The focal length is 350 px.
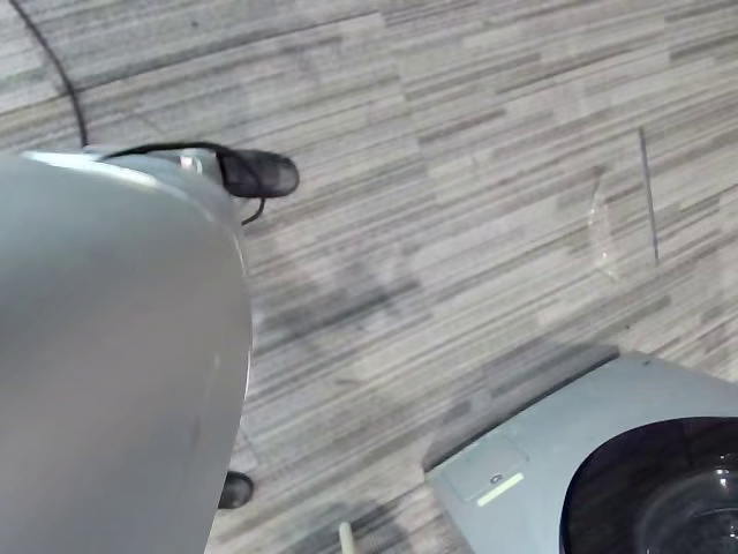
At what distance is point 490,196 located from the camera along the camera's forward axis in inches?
28.92

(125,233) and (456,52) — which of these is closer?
(125,233)

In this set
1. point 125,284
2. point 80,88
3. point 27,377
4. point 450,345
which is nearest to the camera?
point 27,377

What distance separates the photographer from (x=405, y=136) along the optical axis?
66.9 centimetres

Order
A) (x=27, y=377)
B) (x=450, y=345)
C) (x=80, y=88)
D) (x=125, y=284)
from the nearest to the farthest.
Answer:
(x=27, y=377), (x=125, y=284), (x=80, y=88), (x=450, y=345)

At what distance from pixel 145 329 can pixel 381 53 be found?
67.8cm

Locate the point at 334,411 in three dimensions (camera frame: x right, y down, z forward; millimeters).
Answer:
(-84, 239, 665)

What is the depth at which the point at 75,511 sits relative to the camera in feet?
0.290

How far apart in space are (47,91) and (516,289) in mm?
893

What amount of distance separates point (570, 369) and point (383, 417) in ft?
1.647

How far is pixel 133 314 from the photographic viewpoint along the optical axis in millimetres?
114

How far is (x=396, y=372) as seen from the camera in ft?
2.340

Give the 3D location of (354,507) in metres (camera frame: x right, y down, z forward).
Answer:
(-0.048, 0.430, 0.678)

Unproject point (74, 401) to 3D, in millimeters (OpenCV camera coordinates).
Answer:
(-80, 30, 91)

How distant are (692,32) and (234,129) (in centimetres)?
105.9

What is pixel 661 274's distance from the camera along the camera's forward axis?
35.89 inches

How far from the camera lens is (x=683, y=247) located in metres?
0.916

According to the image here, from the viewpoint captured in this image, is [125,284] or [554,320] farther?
[554,320]

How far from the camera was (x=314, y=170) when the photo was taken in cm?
63.3

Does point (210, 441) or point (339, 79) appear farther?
point (339, 79)

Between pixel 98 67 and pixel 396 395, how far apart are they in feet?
2.445

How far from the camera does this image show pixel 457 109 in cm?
68.9

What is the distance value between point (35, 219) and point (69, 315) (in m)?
0.033
